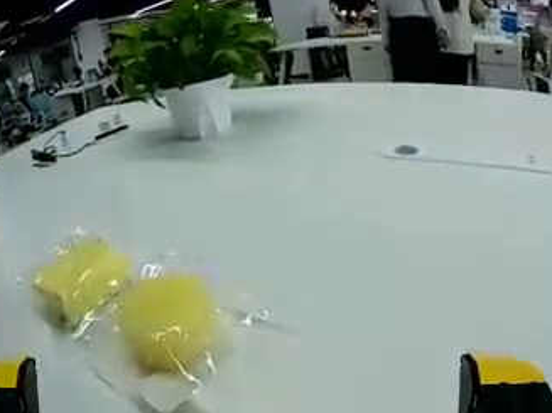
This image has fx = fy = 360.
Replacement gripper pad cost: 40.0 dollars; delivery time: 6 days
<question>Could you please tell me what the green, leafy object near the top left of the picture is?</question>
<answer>A plant in a white pot.</answer>
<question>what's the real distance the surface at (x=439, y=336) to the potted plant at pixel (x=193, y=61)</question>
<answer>65.2cm</answer>
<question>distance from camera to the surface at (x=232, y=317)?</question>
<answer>29.3cm</answer>
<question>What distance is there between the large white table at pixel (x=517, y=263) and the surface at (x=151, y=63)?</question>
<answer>72.3cm</answer>
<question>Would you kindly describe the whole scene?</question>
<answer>A large white table with a curved edge fills most of the view, with some wrapped items and a plant resting on it. Behind it is a busy indoor space with desks and people. Parts of a black and yellow gripper show at the bottom corners.</answer>
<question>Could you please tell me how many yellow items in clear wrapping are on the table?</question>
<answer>There are two yellow items in clear wrapping on the table.</answer>
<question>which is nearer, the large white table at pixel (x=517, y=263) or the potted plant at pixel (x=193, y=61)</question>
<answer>the large white table</answer>
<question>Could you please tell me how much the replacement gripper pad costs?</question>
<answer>The replacement gripper pad costs 40.0 dollars.</answer>
